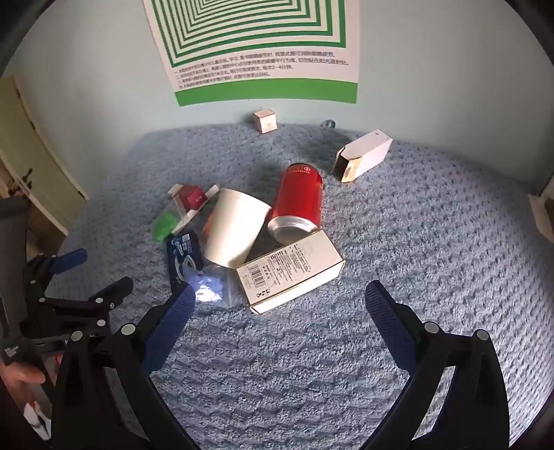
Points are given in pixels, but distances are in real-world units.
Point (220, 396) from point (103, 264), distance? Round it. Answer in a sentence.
The segment joining point (220, 396) and point (103, 264) has a length of 32 centimetres.

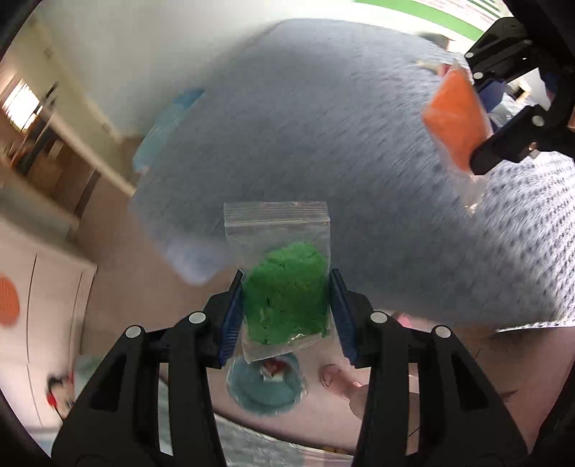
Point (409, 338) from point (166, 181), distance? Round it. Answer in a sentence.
The segment joining point (409, 338) and point (166, 181) has a length of 27 centimetres.

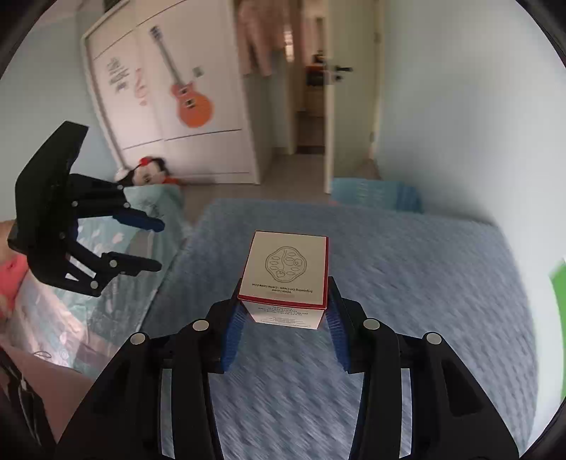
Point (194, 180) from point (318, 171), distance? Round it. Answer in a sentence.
The segment joining point (194, 180) and point (318, 171) has a length of 116 centimetres.

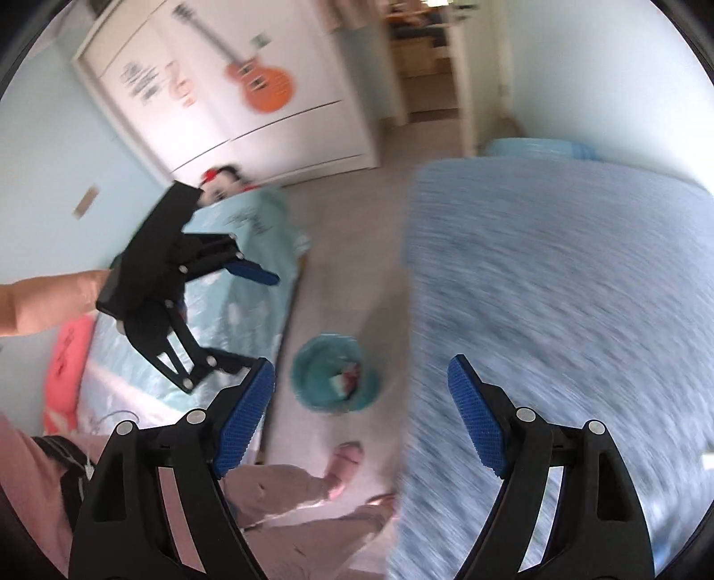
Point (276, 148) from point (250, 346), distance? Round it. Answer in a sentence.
The segment joining point (276, 148) and point (250, 346) has a length of 131 centimetres.

